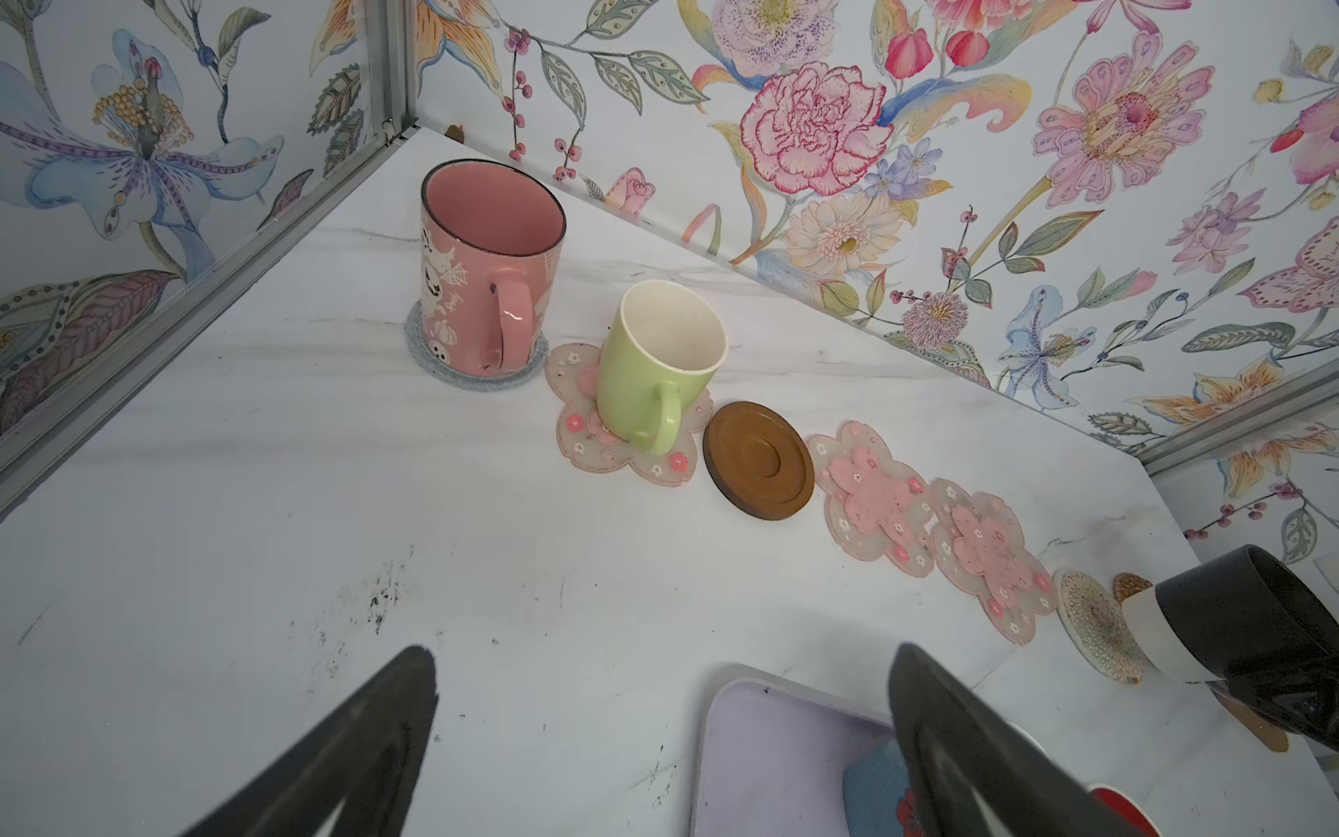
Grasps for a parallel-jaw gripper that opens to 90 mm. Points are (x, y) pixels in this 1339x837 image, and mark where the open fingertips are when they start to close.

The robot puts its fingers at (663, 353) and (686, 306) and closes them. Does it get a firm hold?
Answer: Yes

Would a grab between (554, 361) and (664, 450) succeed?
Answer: No

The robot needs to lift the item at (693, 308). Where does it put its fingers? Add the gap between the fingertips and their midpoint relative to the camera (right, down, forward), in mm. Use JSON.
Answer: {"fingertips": [[601, 328], [704, 402]], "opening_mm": 90, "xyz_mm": [-7, -28, 339]}

